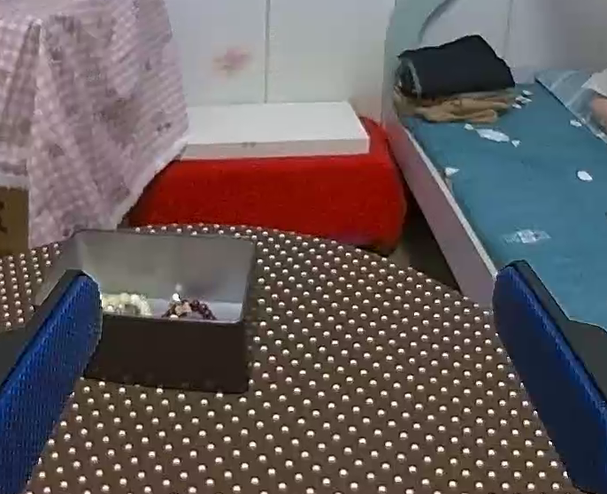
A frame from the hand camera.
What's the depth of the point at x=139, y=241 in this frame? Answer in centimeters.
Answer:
41cm.
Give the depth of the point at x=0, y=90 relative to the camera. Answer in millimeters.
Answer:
846mm.
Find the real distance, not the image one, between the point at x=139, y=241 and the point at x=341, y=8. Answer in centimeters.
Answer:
139cm.
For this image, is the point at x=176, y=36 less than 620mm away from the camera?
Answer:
Nope.
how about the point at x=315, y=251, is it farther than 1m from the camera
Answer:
Nope.
